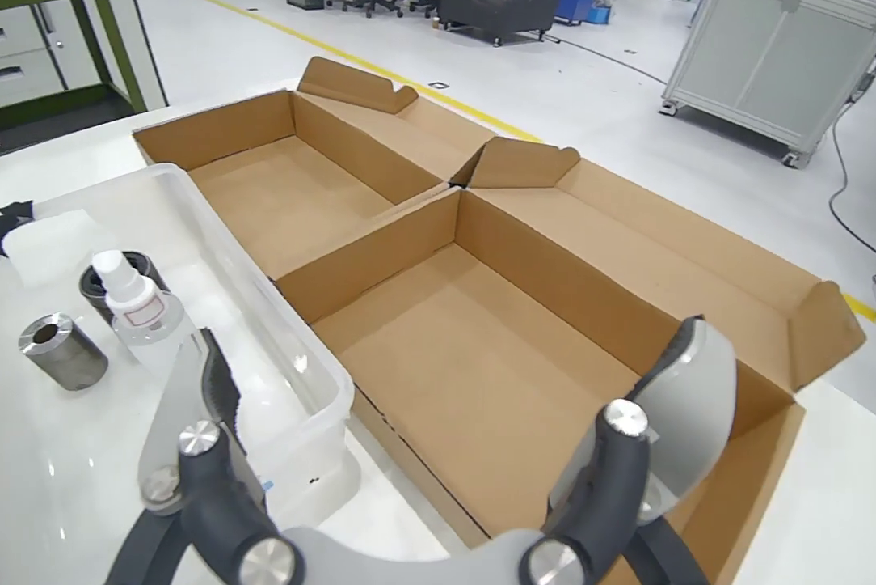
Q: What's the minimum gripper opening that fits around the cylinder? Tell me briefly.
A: The cylinder: about 1.5 inches.
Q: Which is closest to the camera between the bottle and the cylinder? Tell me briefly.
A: The bottle is closer to the camera.
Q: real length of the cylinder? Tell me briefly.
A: I'd guess 2.5 inches.
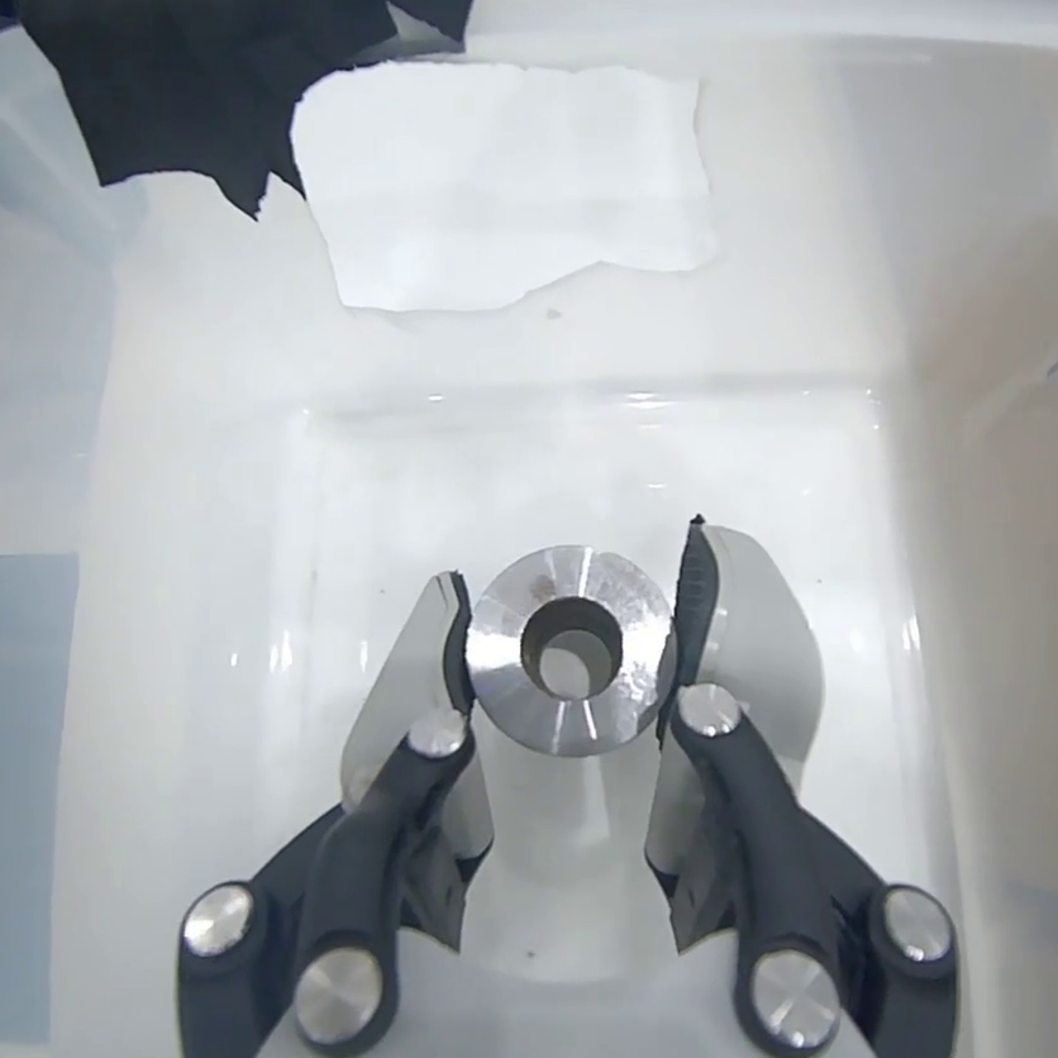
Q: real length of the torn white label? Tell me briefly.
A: I'd guess 2.7 inches.
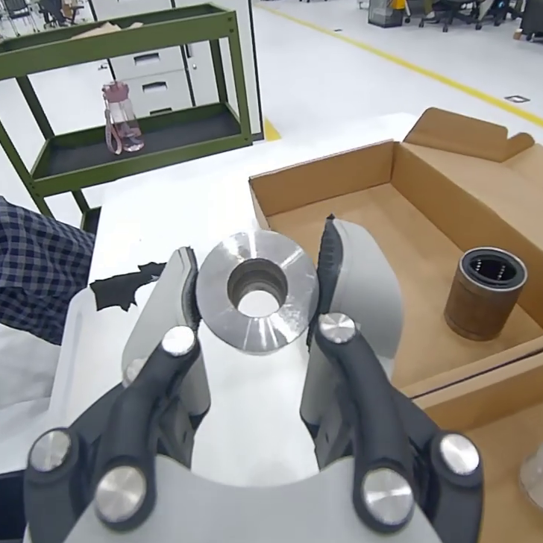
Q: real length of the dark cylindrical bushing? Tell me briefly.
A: I'd guess 3.3 inches.
